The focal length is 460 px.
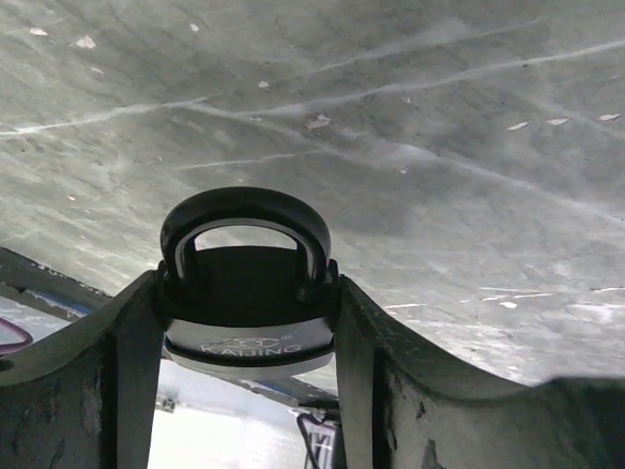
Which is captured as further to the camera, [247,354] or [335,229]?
[335,229]

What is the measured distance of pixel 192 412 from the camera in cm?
92.4

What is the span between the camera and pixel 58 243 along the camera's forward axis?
25.6 cm

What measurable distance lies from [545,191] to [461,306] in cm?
10.4

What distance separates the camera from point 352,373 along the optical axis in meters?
0.114

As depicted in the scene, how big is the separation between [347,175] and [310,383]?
1.246 ft

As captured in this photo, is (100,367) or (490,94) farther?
(490,94)

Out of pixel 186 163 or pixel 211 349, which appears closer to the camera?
pixel 211 349

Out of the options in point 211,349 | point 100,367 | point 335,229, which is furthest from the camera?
point 335,229

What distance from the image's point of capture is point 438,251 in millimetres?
191

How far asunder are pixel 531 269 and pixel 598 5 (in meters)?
0.119

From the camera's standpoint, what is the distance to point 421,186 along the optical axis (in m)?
0.154

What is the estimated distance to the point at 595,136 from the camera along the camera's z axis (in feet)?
0.406

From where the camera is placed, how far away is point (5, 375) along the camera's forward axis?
67 millimetres

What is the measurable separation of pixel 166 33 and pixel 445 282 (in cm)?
15.8

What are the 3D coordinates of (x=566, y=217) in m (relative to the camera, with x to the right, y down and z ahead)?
(0.082, -0.005, 0.157)

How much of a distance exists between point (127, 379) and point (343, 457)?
0.573 metres

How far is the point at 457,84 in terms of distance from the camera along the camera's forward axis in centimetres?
11.4

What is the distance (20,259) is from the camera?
28.9cm

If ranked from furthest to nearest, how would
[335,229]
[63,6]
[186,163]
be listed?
[335,229] → [186,163] → [63,6]

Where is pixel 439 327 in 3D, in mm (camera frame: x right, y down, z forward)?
(72, 53, 271)

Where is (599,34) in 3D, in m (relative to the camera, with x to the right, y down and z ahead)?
(0.058, -0.041, 0.098)

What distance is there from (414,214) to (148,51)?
10.3 cm
